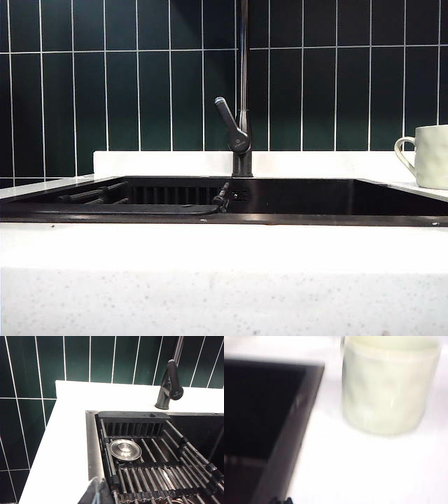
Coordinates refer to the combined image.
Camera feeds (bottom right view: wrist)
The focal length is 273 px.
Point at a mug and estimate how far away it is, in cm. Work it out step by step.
Position in the image: (388, 380)
Edges: (342, 379), (433, 379)
Size in pixels = 433 - 342 = 91 px
Real size ≈ 8.6 cm
Distance = focal length * real size / size in pixels = 273 * 8.6 / 91 = 25.8 cm
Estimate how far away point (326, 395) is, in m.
0.35
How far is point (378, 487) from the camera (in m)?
0.23
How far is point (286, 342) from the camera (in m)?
0.52
